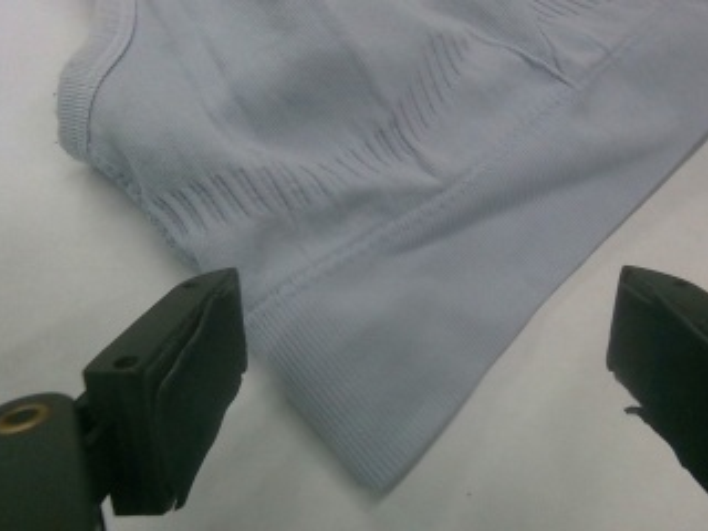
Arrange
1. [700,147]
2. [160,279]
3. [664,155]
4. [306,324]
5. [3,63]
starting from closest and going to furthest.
[306,324] → [160,279] → [3,63] → [664,155] → [700,147]

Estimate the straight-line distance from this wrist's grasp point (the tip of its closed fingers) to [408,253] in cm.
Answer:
3.9

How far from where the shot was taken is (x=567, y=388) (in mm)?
153

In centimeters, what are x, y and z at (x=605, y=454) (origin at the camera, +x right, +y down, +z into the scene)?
(7.8, 5.9, 14.5)

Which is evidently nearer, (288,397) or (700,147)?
(288,397)

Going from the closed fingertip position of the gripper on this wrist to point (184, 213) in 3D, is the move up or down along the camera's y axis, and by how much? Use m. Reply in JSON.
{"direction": "up", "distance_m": 0.022}

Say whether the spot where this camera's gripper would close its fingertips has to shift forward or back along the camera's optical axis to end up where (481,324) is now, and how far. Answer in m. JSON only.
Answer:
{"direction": "forward", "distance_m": 0.037}

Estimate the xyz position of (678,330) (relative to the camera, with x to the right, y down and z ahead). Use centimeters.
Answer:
(5.2, 1.0, 7.3)

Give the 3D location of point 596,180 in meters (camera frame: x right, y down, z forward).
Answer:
(0.098, -0.035, 0.189)

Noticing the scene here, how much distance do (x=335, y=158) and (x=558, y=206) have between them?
8.9 cm

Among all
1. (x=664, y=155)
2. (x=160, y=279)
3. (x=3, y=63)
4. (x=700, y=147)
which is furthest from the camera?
(x=700, y=147)

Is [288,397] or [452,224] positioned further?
[452,224]

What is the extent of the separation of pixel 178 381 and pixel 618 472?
0.137m

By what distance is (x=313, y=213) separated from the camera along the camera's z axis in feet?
0.452

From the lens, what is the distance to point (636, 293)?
83mm

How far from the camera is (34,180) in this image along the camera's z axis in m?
0.161

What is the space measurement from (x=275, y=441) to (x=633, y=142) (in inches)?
7.28

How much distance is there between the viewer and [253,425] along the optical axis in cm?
13.3

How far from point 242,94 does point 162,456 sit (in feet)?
0.368

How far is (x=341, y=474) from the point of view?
13.0cm

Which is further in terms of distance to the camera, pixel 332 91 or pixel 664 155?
pixel 664 155

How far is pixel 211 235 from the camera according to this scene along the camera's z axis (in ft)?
0.428

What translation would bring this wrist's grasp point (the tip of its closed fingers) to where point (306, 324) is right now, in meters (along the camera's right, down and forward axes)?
(-0.028, 0.007, 0.010)

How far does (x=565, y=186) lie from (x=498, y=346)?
0.240 ft

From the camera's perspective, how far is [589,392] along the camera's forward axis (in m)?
0.154

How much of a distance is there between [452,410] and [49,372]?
11.1cm

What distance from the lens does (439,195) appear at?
0.528ft
